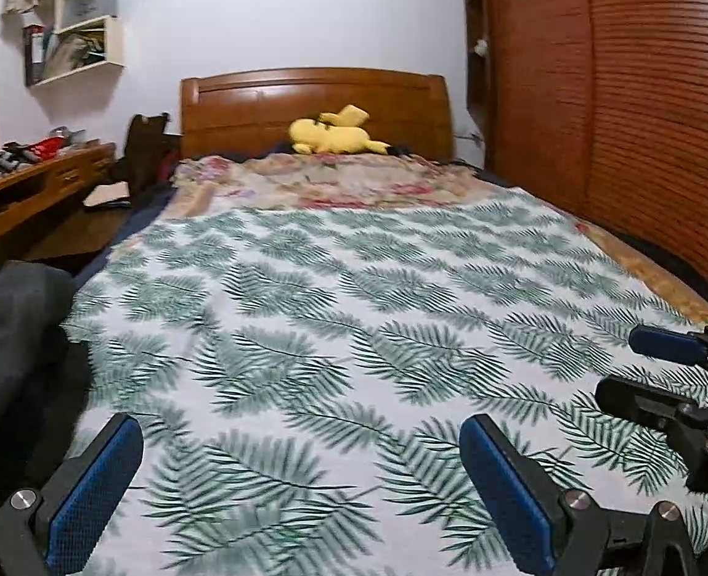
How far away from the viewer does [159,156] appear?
1.314 m

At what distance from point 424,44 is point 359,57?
360 millimetres

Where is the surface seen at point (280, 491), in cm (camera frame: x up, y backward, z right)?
(-15.2, -25.3, -5.2)

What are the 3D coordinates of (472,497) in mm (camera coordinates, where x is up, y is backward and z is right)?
(-160, -255, 98)

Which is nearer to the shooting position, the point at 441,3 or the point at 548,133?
the point at 548,133

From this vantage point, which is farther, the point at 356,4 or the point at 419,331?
the point at 356,4

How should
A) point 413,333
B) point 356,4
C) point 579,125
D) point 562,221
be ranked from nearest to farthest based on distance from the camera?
point 413,333, point 562,221, point 579,125, point 356,4

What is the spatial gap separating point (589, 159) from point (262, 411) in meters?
1.214

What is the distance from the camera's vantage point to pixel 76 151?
4.357ft

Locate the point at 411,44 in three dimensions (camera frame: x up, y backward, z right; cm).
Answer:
(125.1, -165.7, 33.7)

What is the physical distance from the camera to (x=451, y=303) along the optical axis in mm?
553

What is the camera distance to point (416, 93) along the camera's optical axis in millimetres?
1717

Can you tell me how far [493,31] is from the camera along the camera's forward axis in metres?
1.351

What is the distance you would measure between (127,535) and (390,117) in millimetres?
1853

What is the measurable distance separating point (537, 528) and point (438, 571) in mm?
192

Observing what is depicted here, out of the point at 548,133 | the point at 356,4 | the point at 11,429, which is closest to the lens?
the point at 11,429

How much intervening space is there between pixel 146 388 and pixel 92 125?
1.893m

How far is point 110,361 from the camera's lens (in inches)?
14.95

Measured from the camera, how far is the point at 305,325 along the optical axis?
1.563 feet

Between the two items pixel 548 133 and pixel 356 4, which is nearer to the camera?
pixel 548 133

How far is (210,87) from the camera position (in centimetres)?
155.5

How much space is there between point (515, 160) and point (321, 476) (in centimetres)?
152.9

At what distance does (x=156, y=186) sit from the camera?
115.0 cm
